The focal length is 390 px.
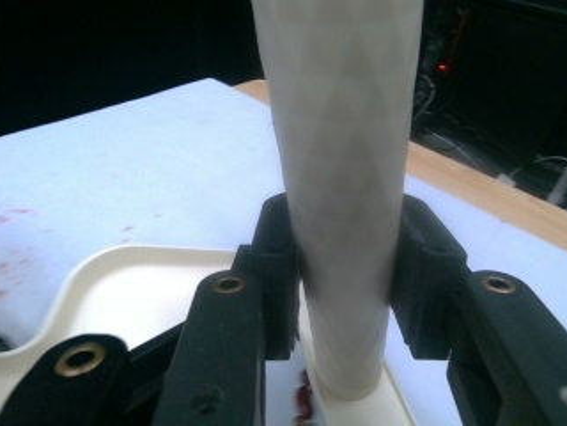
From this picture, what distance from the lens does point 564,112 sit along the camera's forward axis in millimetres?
1344

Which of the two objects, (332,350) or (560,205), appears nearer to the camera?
(332,350)

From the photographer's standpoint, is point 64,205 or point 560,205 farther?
point 560,205

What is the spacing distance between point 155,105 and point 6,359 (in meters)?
0.318

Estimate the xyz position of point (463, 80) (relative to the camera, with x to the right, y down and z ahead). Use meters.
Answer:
(0.832, -0.612, 1.723)

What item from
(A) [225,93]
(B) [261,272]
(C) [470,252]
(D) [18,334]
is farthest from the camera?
(A) [225,93]

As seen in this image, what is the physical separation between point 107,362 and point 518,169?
5.929 feet

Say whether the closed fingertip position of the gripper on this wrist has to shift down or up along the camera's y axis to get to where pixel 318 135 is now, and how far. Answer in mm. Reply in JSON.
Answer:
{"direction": "up", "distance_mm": 19}

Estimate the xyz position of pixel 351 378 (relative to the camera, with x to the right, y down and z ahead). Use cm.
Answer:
(2.2, 5.4, 12.4)

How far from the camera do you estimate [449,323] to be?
7.6cm

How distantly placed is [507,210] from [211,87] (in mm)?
370

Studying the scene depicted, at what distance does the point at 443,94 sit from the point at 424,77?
0.667 feet

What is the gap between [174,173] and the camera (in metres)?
0.346

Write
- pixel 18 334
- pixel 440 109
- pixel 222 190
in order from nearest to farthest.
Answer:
pixel 18 334, pixel 222 190, pixel 440 109

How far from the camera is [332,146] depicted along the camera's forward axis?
0.065 m

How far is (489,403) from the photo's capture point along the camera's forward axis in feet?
0.210

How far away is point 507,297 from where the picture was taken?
2.54 inches

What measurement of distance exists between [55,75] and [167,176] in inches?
34.91

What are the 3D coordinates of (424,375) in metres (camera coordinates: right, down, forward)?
(0.079, 0.091, 0.210)

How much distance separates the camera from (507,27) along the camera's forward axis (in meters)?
1.459

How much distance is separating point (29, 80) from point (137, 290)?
98.2cm

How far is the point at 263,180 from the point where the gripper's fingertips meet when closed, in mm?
239

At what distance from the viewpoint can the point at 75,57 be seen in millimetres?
1031

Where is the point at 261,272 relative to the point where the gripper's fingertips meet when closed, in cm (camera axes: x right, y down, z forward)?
(-2.1, 0.6, -3.3)

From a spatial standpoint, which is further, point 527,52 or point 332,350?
point 527,52

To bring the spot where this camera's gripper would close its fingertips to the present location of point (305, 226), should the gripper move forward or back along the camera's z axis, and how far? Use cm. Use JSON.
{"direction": "back", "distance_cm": 3.1}

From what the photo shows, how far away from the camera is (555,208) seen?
1.218 ft
